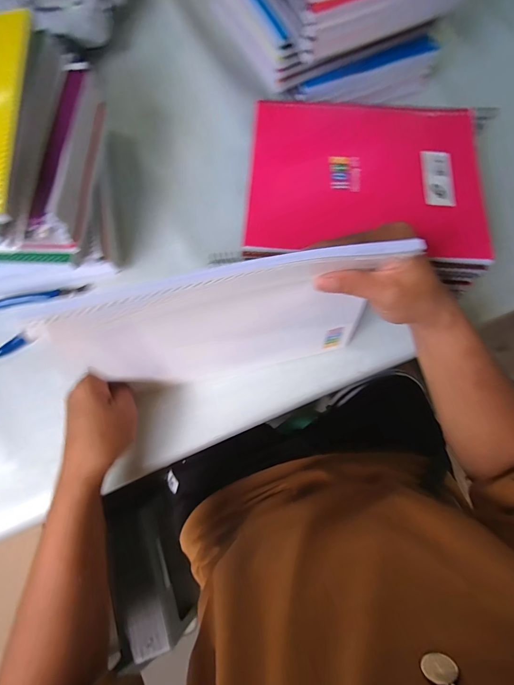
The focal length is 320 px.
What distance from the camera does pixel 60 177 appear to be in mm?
318

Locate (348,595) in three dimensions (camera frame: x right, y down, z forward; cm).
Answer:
(6.2, 17.1, 21.2)

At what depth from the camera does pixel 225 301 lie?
15.02 inches

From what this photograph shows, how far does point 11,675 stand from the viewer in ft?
0.758

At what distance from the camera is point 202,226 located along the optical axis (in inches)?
17.16

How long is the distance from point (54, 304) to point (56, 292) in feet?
0.053

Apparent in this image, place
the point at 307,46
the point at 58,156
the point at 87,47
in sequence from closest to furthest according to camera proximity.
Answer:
the point at 58,156, the point at 307,46, the point at 87,47

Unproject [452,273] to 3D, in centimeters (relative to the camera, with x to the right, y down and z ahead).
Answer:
(20.3, -7.1, 33.6)

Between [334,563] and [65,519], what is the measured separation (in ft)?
0.707

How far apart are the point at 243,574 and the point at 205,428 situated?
0.476ft

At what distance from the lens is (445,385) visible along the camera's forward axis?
11.61 inches

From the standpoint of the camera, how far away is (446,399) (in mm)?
301

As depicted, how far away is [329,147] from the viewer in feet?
1.191

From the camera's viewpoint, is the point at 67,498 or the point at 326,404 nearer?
the point at 67,498

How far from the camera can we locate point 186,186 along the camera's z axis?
1.477ft

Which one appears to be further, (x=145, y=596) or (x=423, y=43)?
(x=145, y=596)

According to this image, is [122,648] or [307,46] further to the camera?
[122,648]

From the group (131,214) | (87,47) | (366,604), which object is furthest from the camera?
(87,47)

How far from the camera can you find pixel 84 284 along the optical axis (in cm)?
40.4

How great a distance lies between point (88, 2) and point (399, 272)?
587 millimetres

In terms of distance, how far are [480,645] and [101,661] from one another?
0.900 feet

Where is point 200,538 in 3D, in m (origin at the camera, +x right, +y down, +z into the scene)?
(-0.078, 0.271, 0.438)

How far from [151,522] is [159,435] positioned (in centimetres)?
70.5
